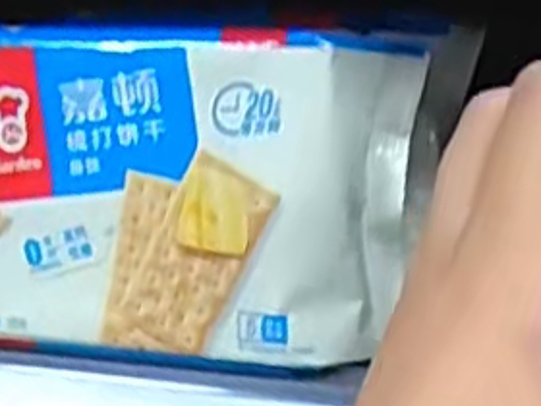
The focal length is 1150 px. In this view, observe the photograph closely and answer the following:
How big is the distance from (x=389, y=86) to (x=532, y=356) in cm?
15.4

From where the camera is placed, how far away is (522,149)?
0.740 feet

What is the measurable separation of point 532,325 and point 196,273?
0.519 feet

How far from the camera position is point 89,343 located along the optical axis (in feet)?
1.223

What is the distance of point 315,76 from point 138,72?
0.057 m

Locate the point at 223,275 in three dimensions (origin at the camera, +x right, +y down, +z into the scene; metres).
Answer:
(-0.015, 0.022, 0.356)

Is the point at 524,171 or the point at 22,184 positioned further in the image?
the point at 22,184

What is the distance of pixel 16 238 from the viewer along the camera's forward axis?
0.378m

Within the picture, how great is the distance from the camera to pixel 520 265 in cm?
22.0

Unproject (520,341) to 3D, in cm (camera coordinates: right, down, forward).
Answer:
(4.6, 2.6, 21.7)

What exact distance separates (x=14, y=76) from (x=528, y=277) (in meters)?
0.209

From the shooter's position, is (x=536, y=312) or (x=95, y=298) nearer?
(x=536, y=312)

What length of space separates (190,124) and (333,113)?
4.5 centimetres

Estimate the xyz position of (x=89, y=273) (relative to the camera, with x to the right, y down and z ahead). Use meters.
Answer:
(-0.059, 0.023, 0.372)

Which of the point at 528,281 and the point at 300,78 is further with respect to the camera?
the point at 300,78

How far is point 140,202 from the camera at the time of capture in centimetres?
36.1

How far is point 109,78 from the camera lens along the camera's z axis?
35.9cm

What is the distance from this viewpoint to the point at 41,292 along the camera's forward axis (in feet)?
1.241

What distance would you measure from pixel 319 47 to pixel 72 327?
12.2cm

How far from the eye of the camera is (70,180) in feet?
1.207

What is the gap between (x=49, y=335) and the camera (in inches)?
14.94
